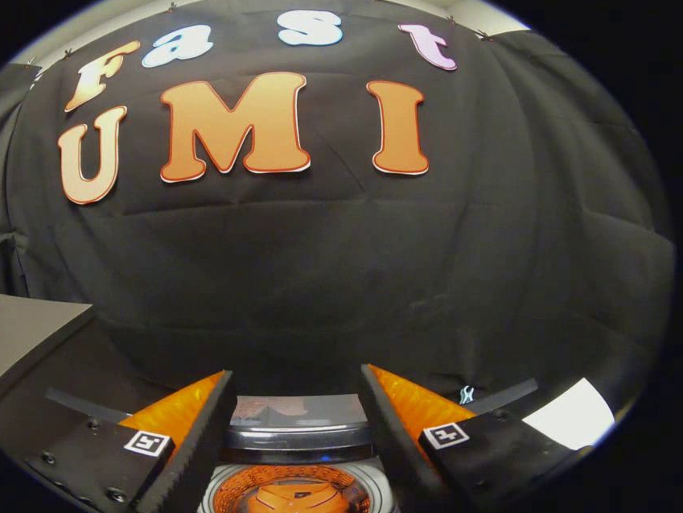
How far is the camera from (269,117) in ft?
1.745

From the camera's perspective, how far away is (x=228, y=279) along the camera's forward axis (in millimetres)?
630

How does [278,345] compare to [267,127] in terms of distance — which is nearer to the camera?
[267,127]

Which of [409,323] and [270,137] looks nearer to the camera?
[270,137]

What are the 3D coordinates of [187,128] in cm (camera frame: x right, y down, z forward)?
(-36.0, -37.7, 48.3)

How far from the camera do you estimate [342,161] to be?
612 mm

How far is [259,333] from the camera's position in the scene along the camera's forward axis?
2.273ft

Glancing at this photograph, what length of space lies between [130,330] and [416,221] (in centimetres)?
97.0

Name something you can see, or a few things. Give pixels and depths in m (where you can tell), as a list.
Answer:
- perforated drum wall [231, 502]
- soft orange cloth garment [294, 512]
- black cloth booth wall [294, 278]: 0.671 m

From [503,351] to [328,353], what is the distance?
913 mm

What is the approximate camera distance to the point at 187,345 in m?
0.653

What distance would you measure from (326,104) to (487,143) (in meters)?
0.550

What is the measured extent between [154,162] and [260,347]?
67.8cm

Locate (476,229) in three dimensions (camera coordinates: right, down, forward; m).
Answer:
(0.450, -0.105, 0.764)

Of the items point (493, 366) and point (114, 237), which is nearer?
point (114, 237)

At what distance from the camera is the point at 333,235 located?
2.174 feet

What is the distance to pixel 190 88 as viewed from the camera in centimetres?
44.5

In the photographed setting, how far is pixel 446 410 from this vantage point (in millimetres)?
92
